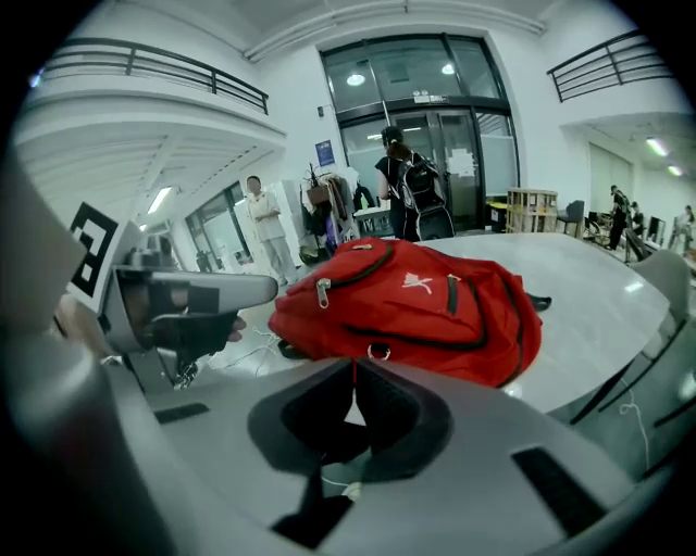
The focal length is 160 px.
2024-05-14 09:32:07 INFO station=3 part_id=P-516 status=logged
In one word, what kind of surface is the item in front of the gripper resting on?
Table
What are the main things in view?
A red backpack, a table, people, hanging clothes, glass doors and grippers.
Is point (489, 160) at a shallower depth than the bag at (419, 300)?
No
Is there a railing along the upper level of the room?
Yes, there is a dark railing along the upper level.
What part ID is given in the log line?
The part ID in the log line is P-516.
